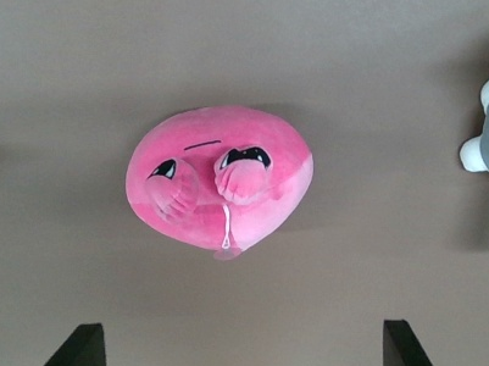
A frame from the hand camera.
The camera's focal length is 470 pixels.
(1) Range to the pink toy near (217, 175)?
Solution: 382 millimetres.
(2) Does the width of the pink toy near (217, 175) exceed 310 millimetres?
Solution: No.
